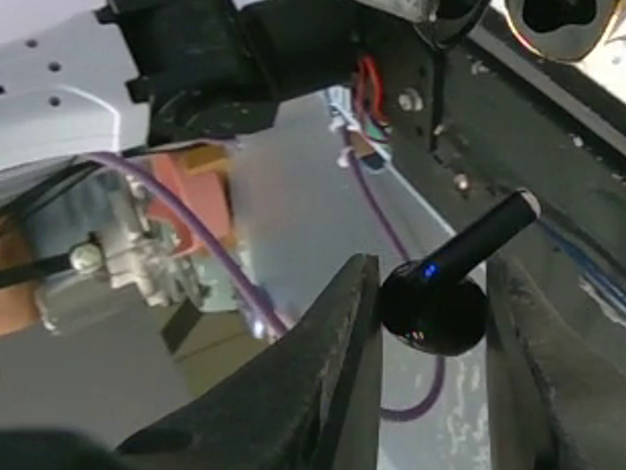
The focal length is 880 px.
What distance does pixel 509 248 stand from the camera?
0.464m

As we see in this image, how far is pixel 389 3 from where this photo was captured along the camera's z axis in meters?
0.148

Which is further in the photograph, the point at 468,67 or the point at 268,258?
the point at 268,258

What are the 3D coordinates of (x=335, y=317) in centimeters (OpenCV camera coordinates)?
(0.3, 1.0, 11.6)

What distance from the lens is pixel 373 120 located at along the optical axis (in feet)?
1.859

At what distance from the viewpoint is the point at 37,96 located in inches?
17.49

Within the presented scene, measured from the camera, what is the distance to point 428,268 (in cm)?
13.8

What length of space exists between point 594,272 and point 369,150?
23.1cm

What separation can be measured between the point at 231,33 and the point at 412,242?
0.629 feet

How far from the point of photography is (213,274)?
1.056m

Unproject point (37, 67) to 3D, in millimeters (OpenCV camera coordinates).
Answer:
(-134, -83, 448)

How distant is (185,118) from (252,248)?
519 mm

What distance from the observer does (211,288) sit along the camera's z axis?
1094 millimetres

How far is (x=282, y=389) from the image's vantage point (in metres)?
0.092

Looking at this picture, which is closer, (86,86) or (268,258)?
(86,86)

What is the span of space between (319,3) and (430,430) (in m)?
0.348

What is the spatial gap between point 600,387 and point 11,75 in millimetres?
411

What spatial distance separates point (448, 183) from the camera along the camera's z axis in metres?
0.506

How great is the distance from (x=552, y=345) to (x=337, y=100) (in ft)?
1.763

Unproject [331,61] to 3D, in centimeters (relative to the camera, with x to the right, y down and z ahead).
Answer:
(1.2, -10.4, 52.2)
